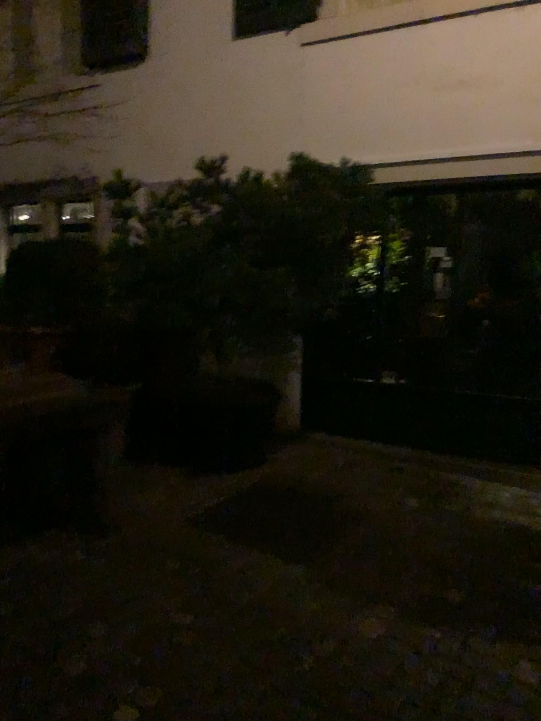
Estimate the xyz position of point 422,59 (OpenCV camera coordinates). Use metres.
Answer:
(1.04, -1.99, 4.07)

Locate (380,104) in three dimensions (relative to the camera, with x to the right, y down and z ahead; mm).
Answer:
(786, -1760, 4258)

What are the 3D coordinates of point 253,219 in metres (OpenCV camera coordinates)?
(-0.09, -0.78, 3.53)

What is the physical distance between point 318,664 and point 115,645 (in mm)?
750

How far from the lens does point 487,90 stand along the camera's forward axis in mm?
3883

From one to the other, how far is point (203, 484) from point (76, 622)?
5.08ft

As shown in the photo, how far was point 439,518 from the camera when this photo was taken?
349 cm

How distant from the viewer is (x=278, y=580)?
2.75 m

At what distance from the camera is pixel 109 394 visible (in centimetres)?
300

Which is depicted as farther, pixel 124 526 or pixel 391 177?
pixel 391 177

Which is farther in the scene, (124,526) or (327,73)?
(327,73)

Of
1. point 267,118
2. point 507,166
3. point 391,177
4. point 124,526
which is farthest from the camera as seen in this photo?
point 267,118

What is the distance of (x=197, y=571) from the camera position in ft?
9.12

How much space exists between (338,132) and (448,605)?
3.30 m

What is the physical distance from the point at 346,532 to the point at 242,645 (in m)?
1.14

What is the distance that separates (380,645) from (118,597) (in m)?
1.09

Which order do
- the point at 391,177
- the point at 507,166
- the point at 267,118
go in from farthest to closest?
the point at 267,118 → the point at 391,177 → the point at 507,166

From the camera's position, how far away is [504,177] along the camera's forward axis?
13.0 ft

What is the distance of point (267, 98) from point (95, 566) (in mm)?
3621

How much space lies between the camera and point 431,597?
2.67 metres

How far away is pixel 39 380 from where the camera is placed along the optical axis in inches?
121

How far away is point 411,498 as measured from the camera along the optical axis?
3.74 metres
